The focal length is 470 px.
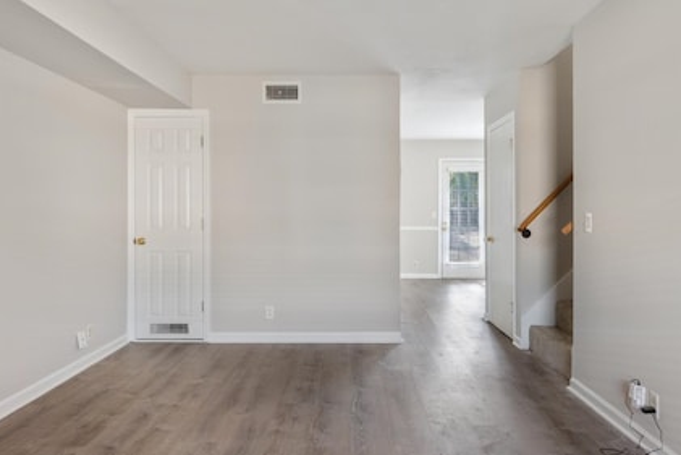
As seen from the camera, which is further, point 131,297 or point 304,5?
point 131,297

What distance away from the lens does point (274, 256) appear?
452cm

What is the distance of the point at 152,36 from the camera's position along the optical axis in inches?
139

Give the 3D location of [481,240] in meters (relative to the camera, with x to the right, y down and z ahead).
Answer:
(2.63, 0.23, 8.56)

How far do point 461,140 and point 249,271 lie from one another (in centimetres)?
546

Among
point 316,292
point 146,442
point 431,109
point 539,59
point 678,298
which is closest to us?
point 678,298

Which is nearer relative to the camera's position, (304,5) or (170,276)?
(304,5)

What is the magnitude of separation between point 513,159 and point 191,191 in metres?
3.03

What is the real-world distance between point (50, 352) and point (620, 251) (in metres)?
3.79

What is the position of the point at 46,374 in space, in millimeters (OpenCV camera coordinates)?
(-2008, 1006, 3424)

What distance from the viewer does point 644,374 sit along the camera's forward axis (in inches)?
92.7

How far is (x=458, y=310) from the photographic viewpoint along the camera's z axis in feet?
19.3

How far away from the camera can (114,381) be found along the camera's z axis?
3607 mm

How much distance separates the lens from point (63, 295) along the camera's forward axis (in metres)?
3.62

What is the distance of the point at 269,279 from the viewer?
4526mm

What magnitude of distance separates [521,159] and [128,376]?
3699 mm

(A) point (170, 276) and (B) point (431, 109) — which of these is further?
(B) point (431, 109)

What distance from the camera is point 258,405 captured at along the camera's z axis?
309 centimetres

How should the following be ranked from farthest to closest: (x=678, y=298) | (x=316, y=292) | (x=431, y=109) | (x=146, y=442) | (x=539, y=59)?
1. (x=431, y=109)
2. (x=316, y=292)
3. (x=539, y=59)
4. (x=146, y=442)
5. (x=678, y=298)

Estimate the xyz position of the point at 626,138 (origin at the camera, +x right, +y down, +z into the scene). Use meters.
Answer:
(1.59, -0.49, 2.48)

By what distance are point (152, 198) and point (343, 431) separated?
2943 millimetres

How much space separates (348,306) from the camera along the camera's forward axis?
4.50 meters

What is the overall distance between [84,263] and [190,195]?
3.50 ft
